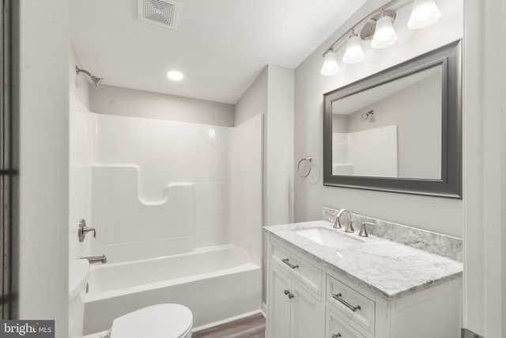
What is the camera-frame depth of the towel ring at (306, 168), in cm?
209.2
